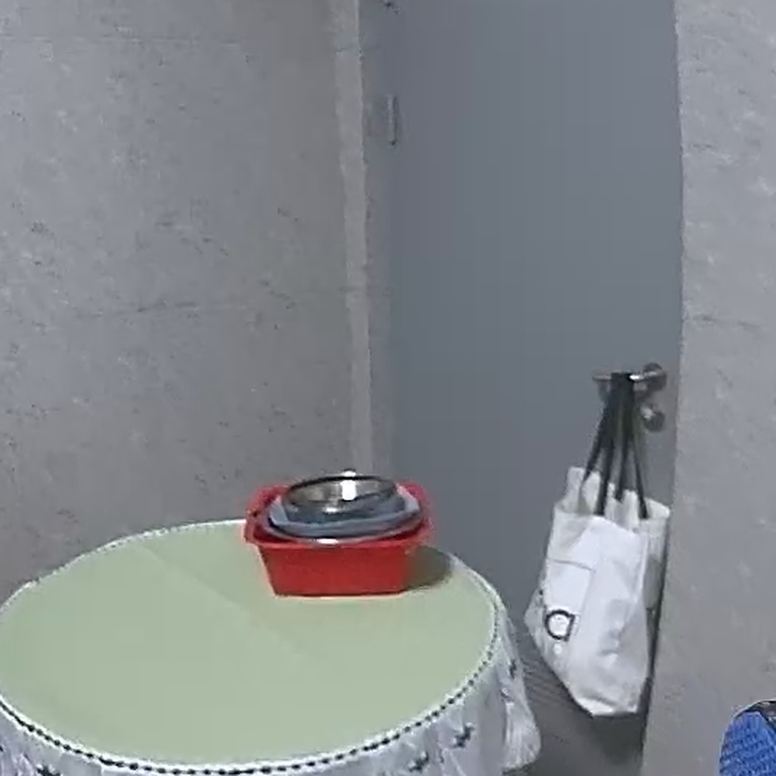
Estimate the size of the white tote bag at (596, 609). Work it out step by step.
Actual size ≈ 41.0 cm
Endpoints: (573, 696), (629, 491)
Size in pixels = √((629 − 573)² + (696 − 491)²) = 213 px
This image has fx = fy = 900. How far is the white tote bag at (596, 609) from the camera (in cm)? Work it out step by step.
Depth = focal length × actual size / size in pixels = 900 × 41.0 / 213 = 173.2 cm
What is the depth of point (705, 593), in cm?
155.3
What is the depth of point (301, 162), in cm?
206.5
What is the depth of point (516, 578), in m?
2.024
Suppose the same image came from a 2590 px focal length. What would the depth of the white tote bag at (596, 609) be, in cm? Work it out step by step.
Depth = focal length × actual size / size in pixels = 2590 × 41.0 / 213 = 498.5 cm
